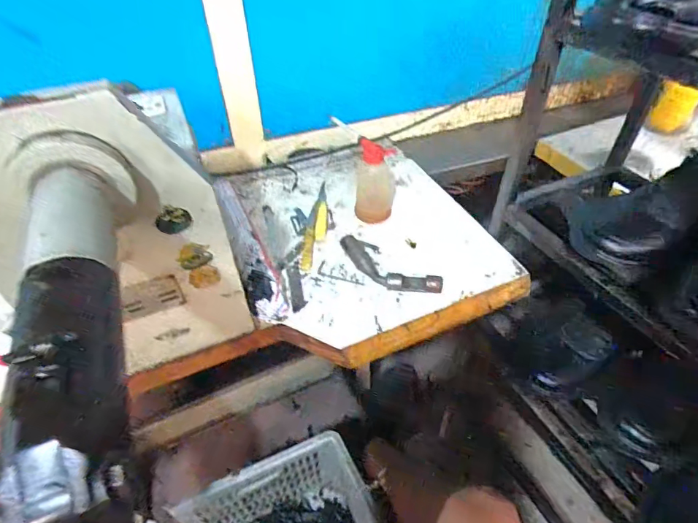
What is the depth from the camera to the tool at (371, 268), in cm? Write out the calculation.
Opposite edges: (340, 244), (441, 292)
Actual size across the view ≈ 15.5 cm
Size in the image = sqrt((441 - 340)^2 + (292 - 244)^2) = 112 px
Focal length ≈ 430 px
Distance from the camera = focal length * actual size / size in the image = 430 * 15.5 / 112 = 59.5 cm
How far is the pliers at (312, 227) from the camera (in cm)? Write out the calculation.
Opposite edges: (324, 183), (301, 271)
Actual size across the view ≈ 14.3 cm
Size in the image = sqrt((324 - 301)^2 + (271 - 183)^2) = 91 px
Distance from the camera = focal length * actual size / size in the image = 430 * 14.3 / 91 = 67.6 cm
